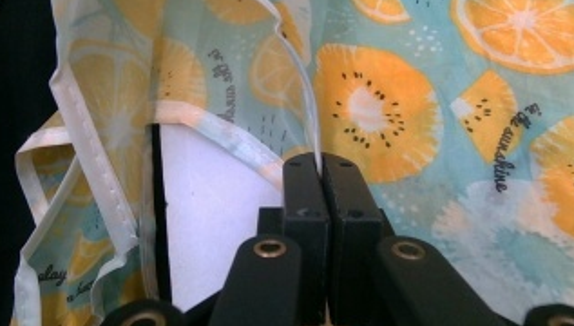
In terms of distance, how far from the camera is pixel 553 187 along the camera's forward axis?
0.379 ft

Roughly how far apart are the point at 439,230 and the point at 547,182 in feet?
0.121

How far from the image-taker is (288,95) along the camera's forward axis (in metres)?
0.109

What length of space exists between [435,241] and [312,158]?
4.3 cm

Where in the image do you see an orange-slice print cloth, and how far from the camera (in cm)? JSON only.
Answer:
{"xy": [529, 120], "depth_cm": 12.4}

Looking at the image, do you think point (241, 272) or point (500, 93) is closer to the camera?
point (241, 272)

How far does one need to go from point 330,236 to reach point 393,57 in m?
0.080

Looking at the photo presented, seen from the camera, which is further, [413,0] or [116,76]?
[413,0]

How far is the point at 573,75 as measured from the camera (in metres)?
0.131

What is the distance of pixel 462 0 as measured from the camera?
14.2 cm

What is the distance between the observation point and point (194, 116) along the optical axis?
10.8 cm

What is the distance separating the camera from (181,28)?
0.123 metres

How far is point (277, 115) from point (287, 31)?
29 millimetres

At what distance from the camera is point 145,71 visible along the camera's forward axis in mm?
119

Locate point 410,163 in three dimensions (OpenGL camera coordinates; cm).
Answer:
(3.6, 0.0, -11.8)

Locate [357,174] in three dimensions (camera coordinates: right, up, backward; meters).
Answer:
(0.016, -0.003, -0.090)

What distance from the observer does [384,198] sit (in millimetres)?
114

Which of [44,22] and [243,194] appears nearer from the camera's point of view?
[243,194]
